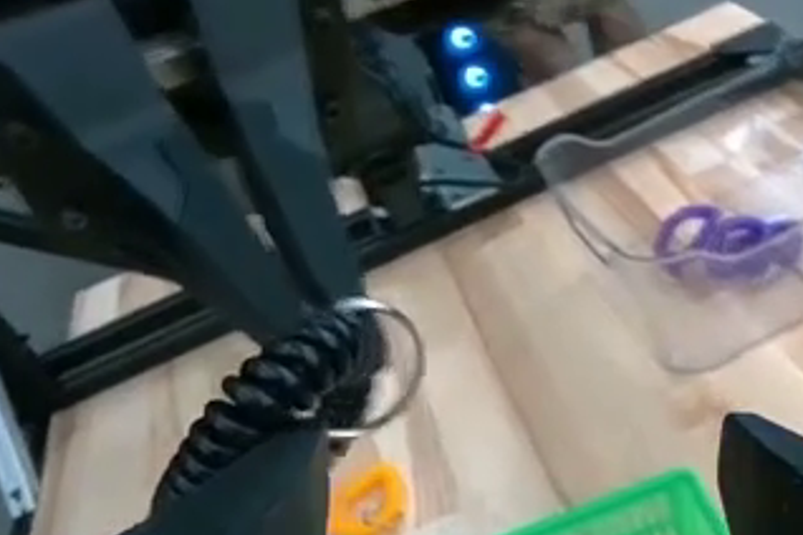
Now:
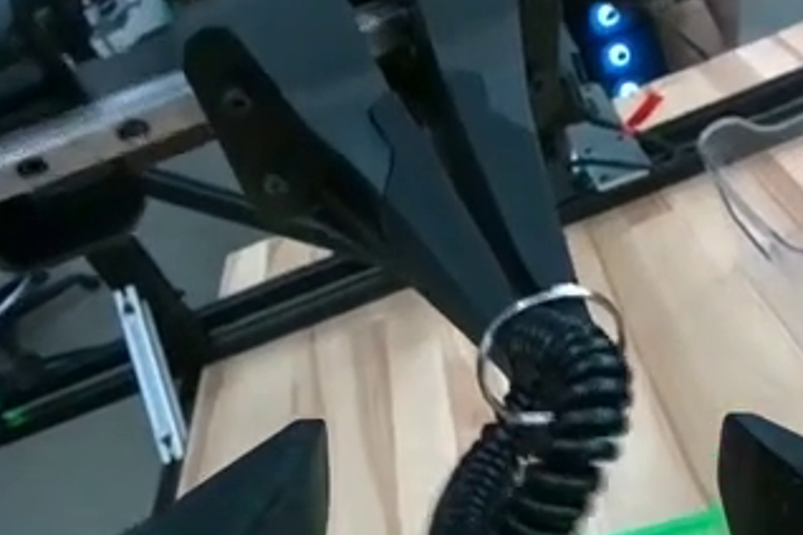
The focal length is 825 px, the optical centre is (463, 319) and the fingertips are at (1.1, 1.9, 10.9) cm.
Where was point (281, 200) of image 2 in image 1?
[83, 234]
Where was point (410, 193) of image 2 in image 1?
[204, 220]
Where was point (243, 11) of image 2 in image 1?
[18, 46]
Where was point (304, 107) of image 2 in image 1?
[91, 140]
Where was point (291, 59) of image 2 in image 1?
[74, 93]
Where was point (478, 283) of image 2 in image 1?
[272, 302]
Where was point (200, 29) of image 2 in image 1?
out of view
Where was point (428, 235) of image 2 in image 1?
[223, 261]
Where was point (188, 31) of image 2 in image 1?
out of view
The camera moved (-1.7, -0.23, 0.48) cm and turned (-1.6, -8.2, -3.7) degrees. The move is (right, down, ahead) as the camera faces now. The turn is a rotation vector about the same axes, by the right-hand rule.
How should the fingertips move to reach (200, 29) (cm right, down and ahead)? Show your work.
Same point in image 1: out of view, so can't triangulate
Depth ≈ 13.5 cm
Right of the camera = (x − centre x) × depth / focal length = (200 − 463) × 13.5 / 825 = -4.3 cm
Down from the camera = (y − centre y) × depth / focal length = (29 − 319) × 13.5 / 825 = -4.7 cm
Offset = (right, down, depth) − fingertips = (-4.3, -4.7, 13.5) − (1.1, 1.9, 10.9) = (-5.4, -6.6, 2.6) cm
Between the fingers? no
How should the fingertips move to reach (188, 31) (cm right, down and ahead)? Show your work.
Same point in image 1: out of view, so can't triangulate
Depth ≈ 13.5 cm
Right of the camera = (x − centre x) × depth / focal length = (188 − 463) × 13.5 / 825 = -4.5 cm
Down from the camera = (y − centre y) × depth / focal length = (31 − 319) × 13.5 / 825 = -4.7 cm
Offset = (right, down, depth) − fingertips = (-4.5, -4.7, 13.5) − (1.1, 1.9, 10.9) = (-5.6, -6.6, 2.6) cm
Between the fingers? no
